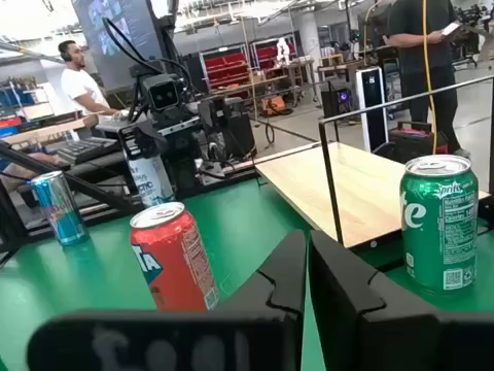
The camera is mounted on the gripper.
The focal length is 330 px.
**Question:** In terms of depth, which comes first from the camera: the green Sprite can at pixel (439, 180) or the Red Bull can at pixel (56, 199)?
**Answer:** the green Sprite can

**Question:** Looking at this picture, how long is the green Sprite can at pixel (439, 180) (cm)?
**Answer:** approximately 13 cm

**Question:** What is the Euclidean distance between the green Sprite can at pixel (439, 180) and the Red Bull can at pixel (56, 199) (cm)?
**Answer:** approximately 62 cm

